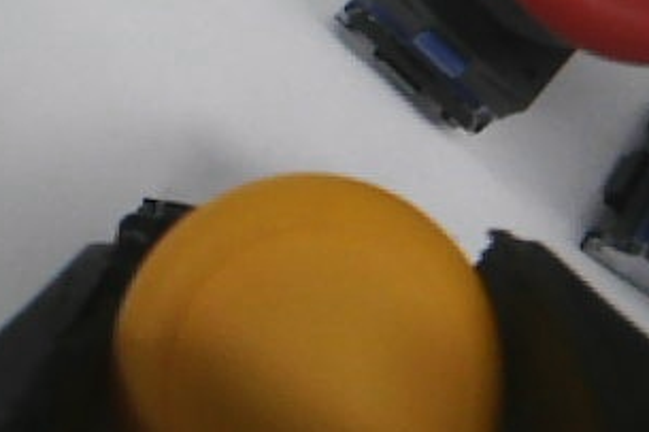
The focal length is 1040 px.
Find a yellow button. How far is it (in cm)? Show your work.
Position in the image: (307, 356)
Opposite edges: (118, 381), (498, 381)
Size in pixels = 498 - 118 = 380 px
Physical size ≈ 3.8 cm
Depth = focal length * physical size / size in pixels = 1040 * 3.8 / 380 = 10.4 cm
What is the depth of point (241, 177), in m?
0.18
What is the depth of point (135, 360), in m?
0.10
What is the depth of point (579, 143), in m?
0.19
